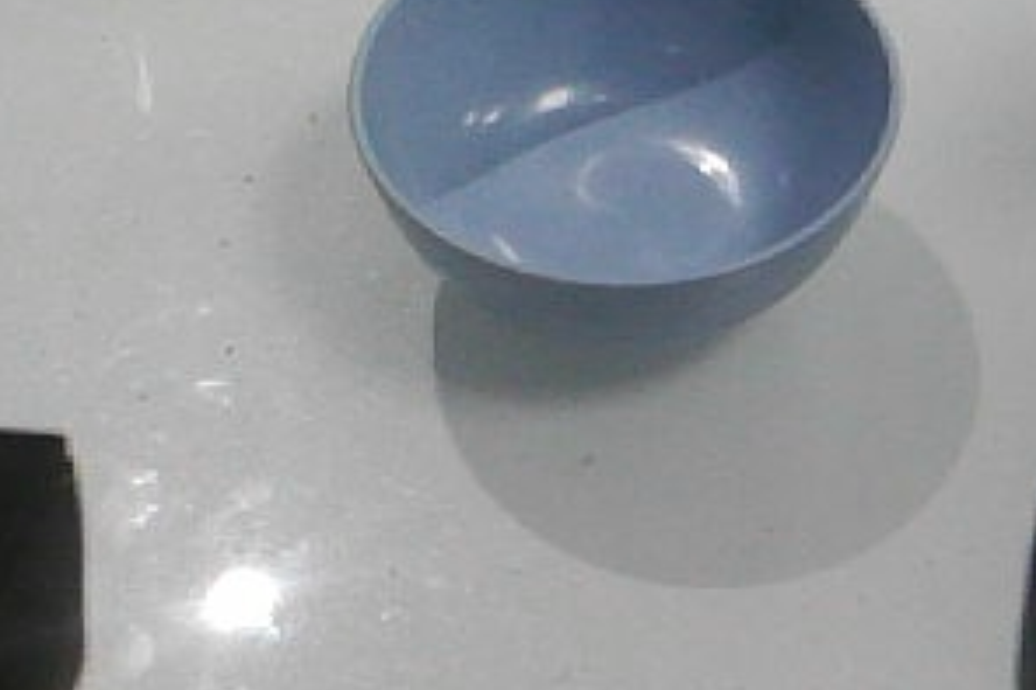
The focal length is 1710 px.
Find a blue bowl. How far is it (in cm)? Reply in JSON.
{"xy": [628, 110], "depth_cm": 47.9}
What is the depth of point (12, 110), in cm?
50.2
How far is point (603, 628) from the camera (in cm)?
37.9
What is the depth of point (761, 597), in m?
0.383
